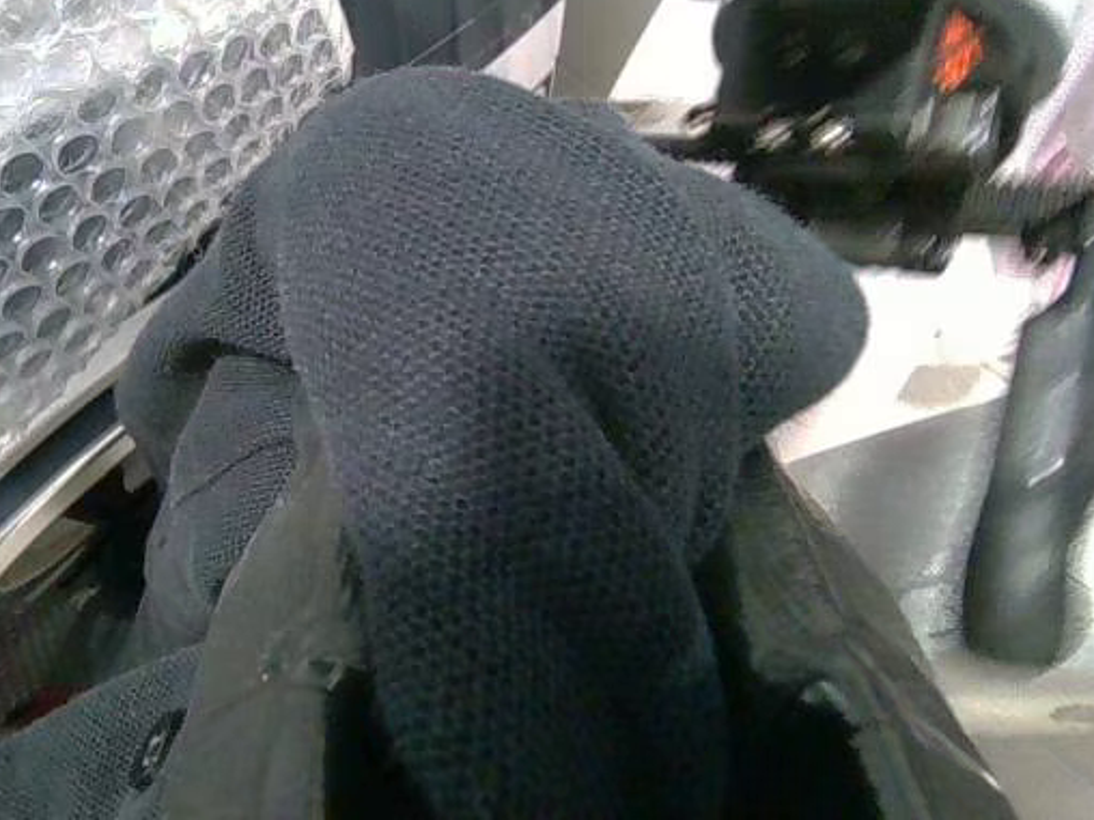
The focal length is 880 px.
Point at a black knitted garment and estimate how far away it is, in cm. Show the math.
Location: (541, 326)
Endpoints: (383, 720), (569, 108)
Span in pixels = sqrt((569 - 383)^2 + (720 - 108)^2) = 640 px
Real span ≈ 4.6 cm
Distance from the camera = focal length * real span / span in pixels = 880 * 4.6 / 640 = 6.3 cm
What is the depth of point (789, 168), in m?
0.141
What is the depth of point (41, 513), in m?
0.212
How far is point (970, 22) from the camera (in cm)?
13.1
